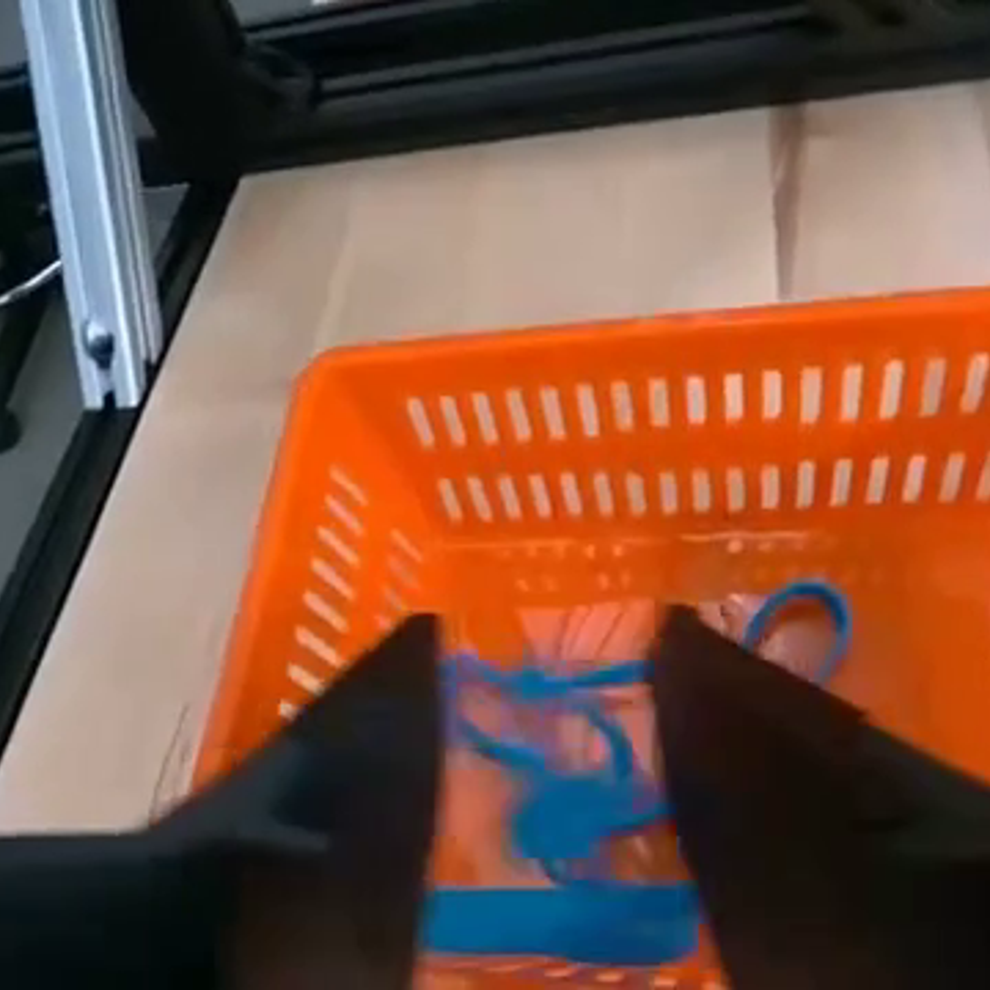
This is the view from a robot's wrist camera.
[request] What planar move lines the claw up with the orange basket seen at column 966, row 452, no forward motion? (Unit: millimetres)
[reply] right by 83; up by 4
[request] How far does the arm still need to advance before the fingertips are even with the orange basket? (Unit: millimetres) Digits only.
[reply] 67
